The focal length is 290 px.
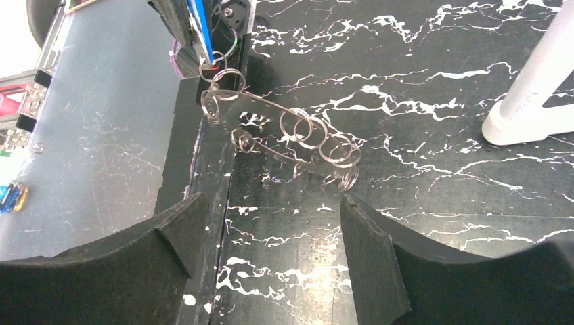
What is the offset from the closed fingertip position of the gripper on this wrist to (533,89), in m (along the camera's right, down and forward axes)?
(0.185, -0.072, 0.060)

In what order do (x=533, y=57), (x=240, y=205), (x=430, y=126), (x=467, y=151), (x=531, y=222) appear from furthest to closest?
(x=240, y=205), (x=430, y=126), (x=467, y=151), (x=531, y=222), (x=533, y=57)

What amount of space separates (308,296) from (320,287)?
0.055ft

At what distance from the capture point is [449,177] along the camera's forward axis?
1.005 ft

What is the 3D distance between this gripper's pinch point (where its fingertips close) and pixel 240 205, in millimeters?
243

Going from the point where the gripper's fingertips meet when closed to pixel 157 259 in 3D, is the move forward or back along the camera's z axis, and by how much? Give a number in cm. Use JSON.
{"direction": "back", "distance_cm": 5.9}

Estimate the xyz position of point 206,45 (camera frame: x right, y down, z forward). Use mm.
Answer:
(-41, -61, 150)

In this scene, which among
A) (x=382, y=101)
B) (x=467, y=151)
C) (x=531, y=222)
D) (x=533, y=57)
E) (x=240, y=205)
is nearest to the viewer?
(x=533, y=57)

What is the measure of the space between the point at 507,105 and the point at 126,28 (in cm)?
67.7

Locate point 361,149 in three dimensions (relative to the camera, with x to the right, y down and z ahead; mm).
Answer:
(88, -18, 349)

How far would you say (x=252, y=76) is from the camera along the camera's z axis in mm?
445

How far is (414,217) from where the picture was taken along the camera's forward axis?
307mm

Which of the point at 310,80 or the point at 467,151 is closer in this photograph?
the point at 467,151

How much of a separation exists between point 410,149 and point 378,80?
101mm

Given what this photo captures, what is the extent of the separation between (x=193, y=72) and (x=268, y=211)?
28.0 cm

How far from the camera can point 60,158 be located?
552 mm

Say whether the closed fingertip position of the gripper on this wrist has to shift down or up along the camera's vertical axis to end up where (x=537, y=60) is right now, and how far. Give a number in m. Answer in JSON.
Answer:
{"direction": "up", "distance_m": 0.087}

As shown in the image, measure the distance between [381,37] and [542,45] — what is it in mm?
225

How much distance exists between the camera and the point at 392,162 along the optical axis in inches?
13.06

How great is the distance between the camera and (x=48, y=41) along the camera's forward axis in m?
0.71

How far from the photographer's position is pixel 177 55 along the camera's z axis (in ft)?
1.71

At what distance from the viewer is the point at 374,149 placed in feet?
1.13

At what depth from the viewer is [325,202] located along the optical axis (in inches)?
13.59

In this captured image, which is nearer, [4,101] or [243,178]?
[243,178]

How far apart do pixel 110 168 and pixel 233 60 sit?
27.5cm

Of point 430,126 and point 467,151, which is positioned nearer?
point 467,151

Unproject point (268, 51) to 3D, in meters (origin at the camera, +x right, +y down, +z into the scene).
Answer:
(-0.029, -0.174, 0.448)
